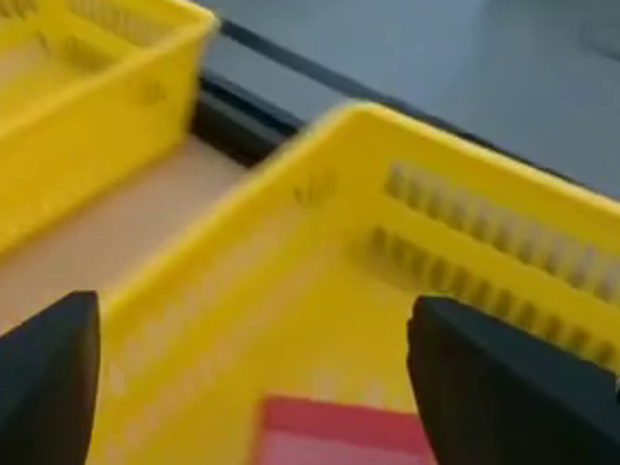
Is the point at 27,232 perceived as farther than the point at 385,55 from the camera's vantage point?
No

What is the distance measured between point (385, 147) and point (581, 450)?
0.509ft

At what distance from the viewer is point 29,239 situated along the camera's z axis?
0.816ft

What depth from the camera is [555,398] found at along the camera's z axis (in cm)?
7.6

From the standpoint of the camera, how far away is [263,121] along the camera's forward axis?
0.28 m

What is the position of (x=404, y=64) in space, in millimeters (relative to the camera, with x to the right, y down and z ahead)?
(250, -462, 1986)

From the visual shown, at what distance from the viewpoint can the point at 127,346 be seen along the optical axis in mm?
171

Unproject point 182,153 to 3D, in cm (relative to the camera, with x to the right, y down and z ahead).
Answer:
(-5.4, -3.3, 28.9)

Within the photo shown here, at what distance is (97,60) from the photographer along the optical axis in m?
0.30

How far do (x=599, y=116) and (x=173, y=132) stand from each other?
176.5 cm

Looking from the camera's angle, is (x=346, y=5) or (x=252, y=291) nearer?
(x=252, y=291)

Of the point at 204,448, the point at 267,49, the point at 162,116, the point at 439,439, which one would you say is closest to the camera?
the point at 439,439

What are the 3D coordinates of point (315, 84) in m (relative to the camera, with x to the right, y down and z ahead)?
(0.008, -0.392, 1.876)

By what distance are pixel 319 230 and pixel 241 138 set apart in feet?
0.22

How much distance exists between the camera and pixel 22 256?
24.3 centimetres

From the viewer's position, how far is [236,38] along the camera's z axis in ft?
6.66

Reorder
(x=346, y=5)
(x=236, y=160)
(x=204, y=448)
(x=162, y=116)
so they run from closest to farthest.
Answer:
(x=204, y=448), (x=162, y=116), (x=236, y=160), (x=346, y=5)

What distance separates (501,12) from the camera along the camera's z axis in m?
2.24

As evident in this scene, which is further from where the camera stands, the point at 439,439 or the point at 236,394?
the point at 236,394

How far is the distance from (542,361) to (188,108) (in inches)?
8.43

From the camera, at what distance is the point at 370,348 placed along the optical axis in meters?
0.22

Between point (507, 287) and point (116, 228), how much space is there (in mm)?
134

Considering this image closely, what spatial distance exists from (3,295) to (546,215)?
0.561 feet
